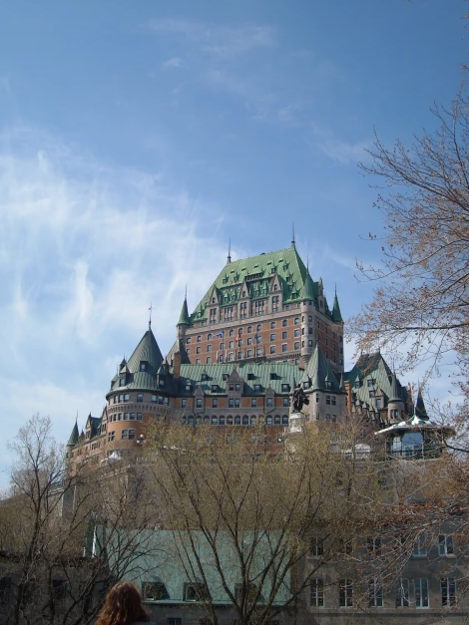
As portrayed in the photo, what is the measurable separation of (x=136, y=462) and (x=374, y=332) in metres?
61.5

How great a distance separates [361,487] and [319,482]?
181 inches

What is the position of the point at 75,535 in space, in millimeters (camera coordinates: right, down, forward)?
(-7666, 10770, 35907)

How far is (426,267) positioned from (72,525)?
25.5 metres

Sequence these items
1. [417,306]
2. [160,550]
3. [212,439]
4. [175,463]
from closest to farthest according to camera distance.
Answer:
[417,306] → [175,463] → [160,550] → [212,439]

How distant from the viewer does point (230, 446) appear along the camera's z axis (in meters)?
41.1

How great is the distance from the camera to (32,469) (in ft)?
116

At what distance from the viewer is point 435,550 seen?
37.8 meters

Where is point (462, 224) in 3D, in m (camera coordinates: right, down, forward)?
(3.75, -1.44, 12.00)

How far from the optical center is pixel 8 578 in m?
34.5

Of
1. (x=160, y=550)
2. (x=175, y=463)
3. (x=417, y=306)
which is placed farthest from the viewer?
(x=160, y=550)

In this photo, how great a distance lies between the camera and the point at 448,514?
41.6 ft

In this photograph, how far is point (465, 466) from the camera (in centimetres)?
1248

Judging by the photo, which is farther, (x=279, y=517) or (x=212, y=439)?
(x=212, y=439)

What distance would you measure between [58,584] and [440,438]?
28.6 metres

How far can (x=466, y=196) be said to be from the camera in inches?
474

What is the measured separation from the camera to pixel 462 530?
1336cm

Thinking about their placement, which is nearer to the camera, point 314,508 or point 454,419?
point 454,419

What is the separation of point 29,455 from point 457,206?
25.2 m

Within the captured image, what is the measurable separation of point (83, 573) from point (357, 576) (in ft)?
43.4

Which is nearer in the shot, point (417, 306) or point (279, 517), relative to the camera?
point (417, 306)

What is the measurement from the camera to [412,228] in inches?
488

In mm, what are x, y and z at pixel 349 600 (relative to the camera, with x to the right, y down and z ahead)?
(5882, 14696, 37758)
